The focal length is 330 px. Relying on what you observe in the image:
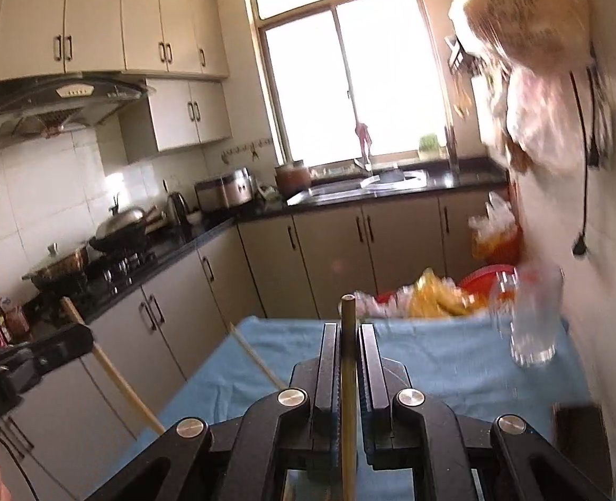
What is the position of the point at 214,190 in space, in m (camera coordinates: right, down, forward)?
(-0.534, -0.334, 1.775)

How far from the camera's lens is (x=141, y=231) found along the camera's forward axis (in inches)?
55.42

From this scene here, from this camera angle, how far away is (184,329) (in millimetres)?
1376

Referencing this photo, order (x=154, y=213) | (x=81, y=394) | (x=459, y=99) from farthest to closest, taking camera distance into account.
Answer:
(x=459, y=99) → (x=154, y=213) → (x=81, y=394)

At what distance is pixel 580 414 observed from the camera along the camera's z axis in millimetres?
274

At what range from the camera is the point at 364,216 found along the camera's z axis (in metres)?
1.55

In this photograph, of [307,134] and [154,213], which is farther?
[307,134]

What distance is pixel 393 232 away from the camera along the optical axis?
5.003 ft

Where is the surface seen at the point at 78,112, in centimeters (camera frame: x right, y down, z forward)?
(-110.4, -63.7, 114.8)

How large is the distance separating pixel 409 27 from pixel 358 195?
1204 mm

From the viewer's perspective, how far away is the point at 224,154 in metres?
2.31

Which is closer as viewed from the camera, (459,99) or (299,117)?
(459,99)

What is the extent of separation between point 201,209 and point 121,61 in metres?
1.02

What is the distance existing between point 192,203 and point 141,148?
2.093 feet

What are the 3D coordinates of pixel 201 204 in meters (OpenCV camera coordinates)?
(-0.633, -0.268, 1.849)

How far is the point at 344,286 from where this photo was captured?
5.722 ft

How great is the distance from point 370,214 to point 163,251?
1.02 metres

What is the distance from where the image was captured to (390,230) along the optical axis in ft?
5.00

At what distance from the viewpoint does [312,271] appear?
5.825 ft

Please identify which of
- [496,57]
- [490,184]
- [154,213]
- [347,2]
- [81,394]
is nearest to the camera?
[496,57]

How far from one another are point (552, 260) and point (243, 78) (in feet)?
7.03

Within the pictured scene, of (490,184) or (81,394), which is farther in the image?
(490,184)

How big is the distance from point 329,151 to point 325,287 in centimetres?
94.4
